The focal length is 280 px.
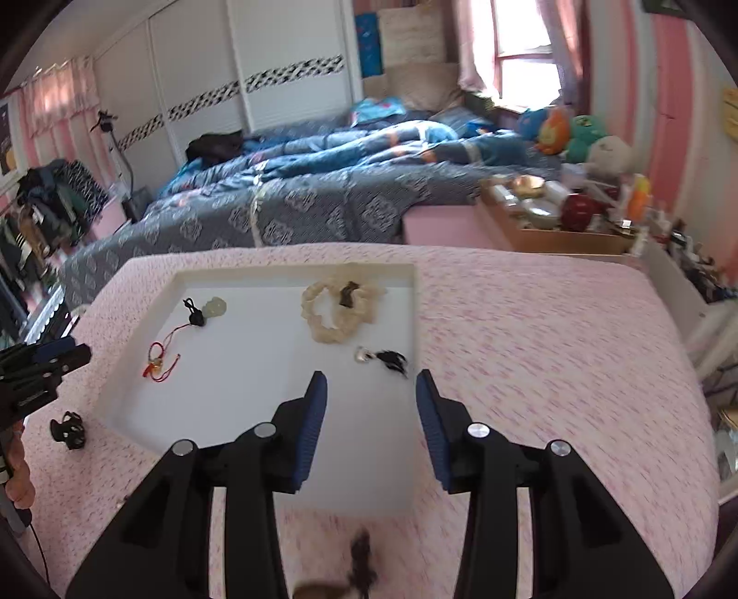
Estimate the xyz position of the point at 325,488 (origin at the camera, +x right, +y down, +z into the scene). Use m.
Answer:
(-0.032, 0.135, 0.174)

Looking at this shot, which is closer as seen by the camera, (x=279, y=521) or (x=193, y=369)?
(x=279, y=521)

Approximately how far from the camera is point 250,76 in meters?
1.76

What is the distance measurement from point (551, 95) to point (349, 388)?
1.76 m

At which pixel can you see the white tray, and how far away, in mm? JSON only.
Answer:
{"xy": [139, 383], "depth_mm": 244}

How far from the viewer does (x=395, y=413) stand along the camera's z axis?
0.21m

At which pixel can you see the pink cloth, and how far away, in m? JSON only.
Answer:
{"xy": [554, 369], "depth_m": 0.222}

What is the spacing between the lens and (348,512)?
0.525ft

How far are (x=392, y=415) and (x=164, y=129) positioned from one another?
3.38m

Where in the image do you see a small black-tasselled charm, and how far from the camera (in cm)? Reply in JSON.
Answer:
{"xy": [385, 360], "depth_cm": 24.5}

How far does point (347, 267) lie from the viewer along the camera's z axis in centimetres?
30.0

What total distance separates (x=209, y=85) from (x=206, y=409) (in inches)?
117.64

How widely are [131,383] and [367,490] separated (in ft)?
0.97

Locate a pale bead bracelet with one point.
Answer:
(339, 309)

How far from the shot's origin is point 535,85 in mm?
1135

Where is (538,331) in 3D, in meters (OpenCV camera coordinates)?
(0.173, 0.030, 0.255)

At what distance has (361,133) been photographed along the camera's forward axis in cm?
133.2

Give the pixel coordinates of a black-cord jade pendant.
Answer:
(208, 310)

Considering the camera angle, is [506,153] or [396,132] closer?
[506,153]

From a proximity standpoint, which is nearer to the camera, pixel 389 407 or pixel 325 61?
pixel 389 407

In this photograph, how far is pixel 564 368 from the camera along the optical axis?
22.0cm

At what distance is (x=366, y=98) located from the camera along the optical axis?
1.96 m
